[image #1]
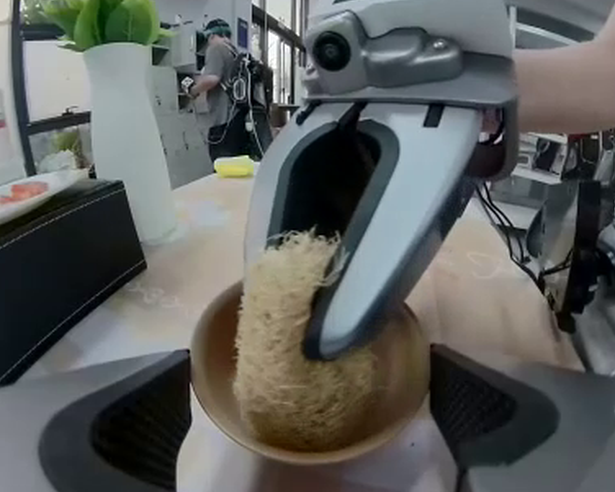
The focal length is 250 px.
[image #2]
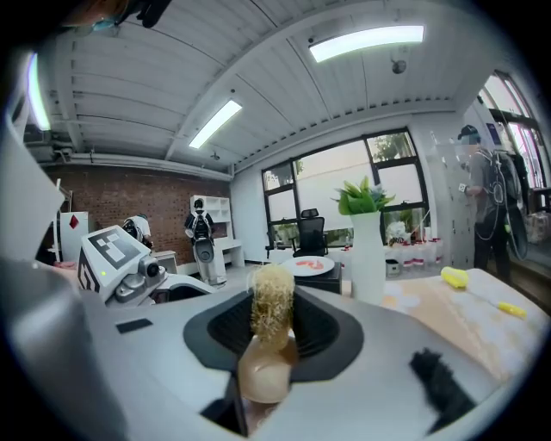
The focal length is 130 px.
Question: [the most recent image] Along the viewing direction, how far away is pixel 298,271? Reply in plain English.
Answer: Along the camera's viewing axis, pixel 298,271 is 0.33 meters out.

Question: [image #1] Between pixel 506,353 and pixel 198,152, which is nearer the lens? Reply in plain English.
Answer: Of pixel 198,152 and pixel 506,353, the lower depth value goes to pixel 506,353.

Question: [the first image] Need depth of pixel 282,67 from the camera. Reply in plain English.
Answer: The camera is separated from pixel 282,67 by 5.21 meters.

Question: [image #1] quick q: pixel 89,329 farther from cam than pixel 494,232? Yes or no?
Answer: No.

